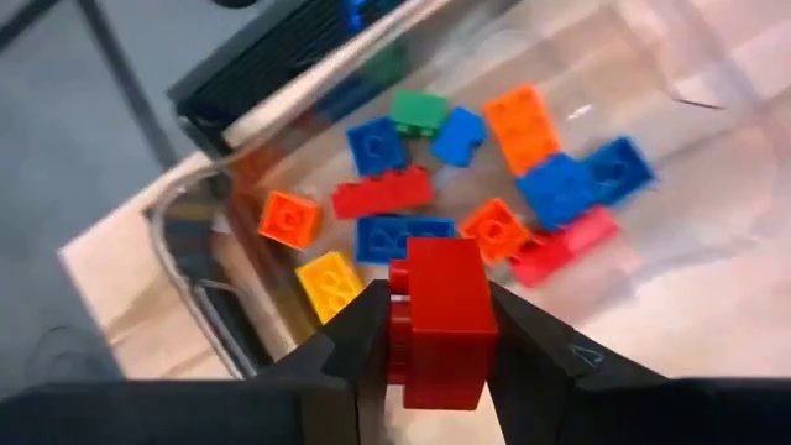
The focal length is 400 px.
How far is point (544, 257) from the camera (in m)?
0.239
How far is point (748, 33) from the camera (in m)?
0.240
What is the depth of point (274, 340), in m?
0.310
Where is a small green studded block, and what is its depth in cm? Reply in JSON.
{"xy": [418, 110], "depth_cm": 24.5}
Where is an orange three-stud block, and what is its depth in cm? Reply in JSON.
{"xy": [292, 214], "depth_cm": 27.9}
